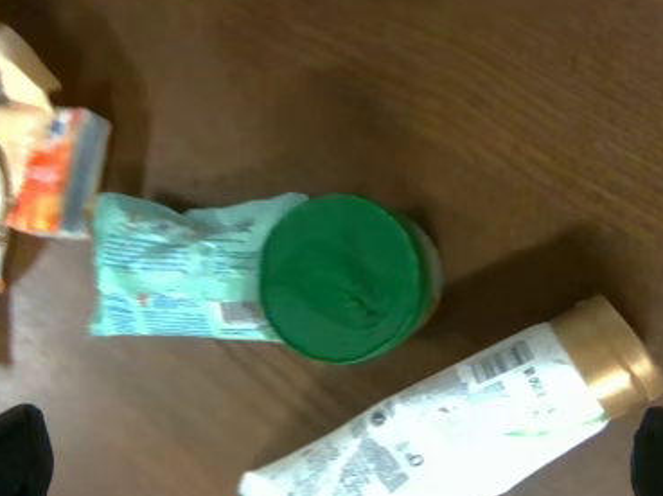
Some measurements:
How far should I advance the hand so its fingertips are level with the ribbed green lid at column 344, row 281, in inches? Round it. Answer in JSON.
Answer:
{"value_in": 5}
